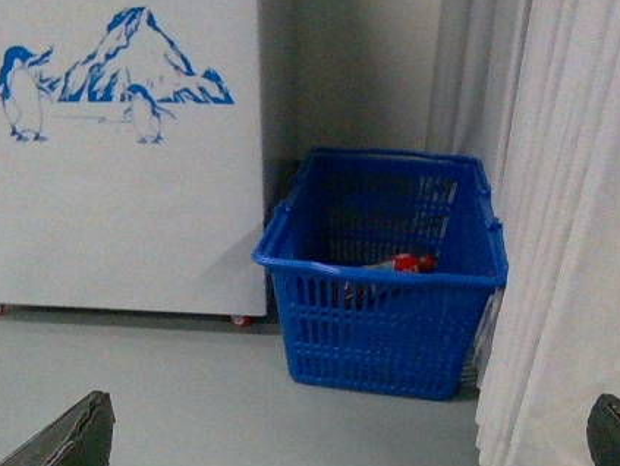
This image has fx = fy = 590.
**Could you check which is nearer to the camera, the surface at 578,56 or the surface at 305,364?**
The surface at 578,56.

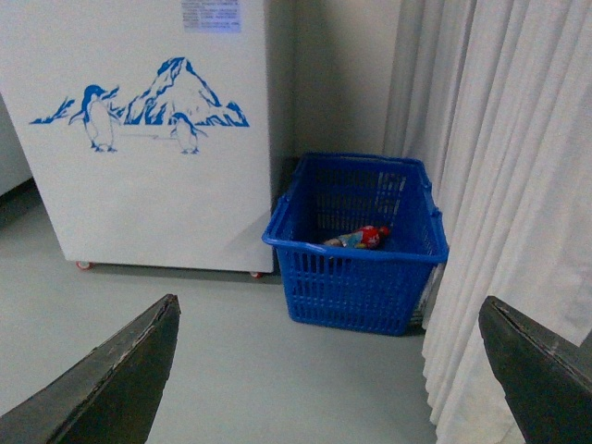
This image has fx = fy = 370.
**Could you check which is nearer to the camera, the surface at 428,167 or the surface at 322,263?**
The surface at 322,263.

